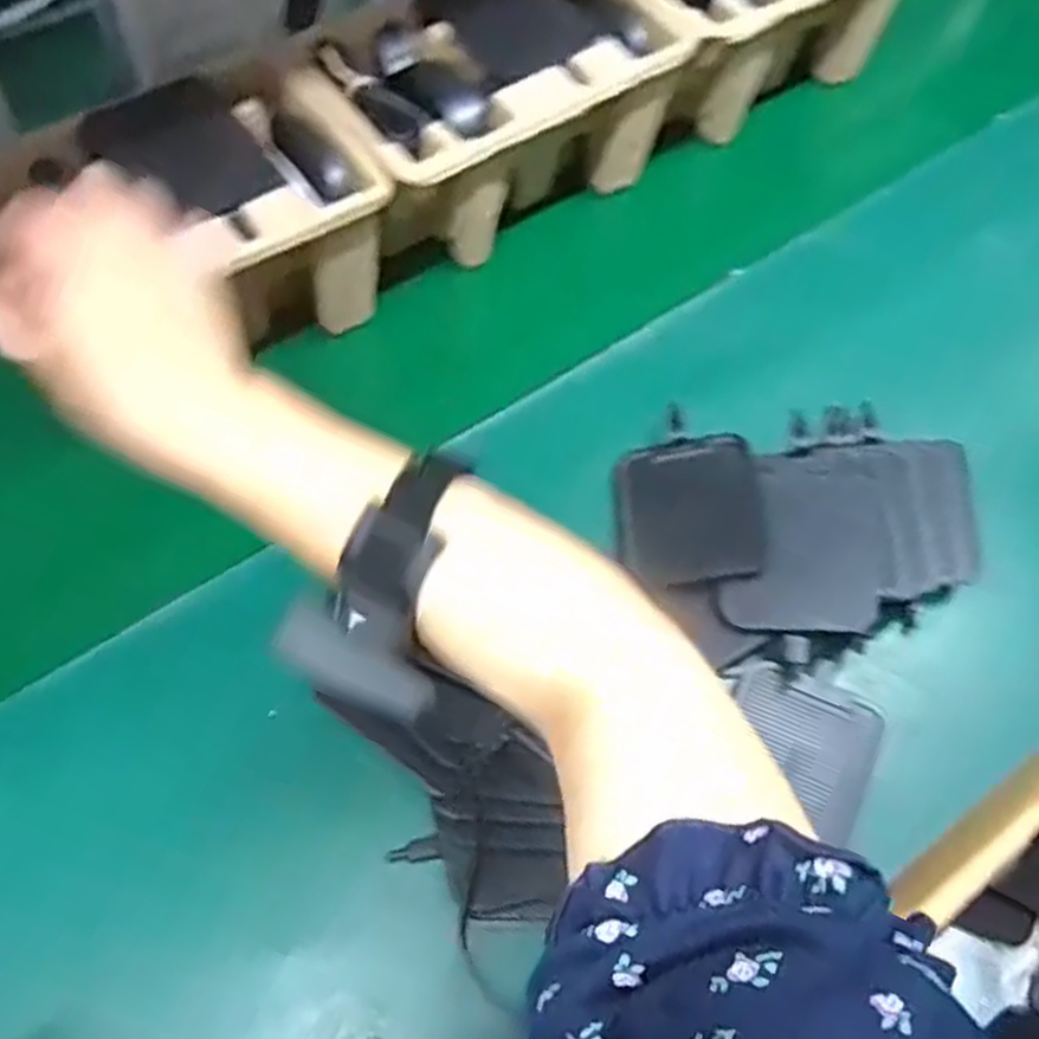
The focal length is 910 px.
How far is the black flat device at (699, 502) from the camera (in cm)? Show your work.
Endpoints: (690, 438), (690, 587)
Actual size ≈ 8.7 cm
Size in the image = 587 - 438 = 149 px
Depth = focal length · actual size / size in the image = 910 · 8.7 / 149 = 53.1 cm
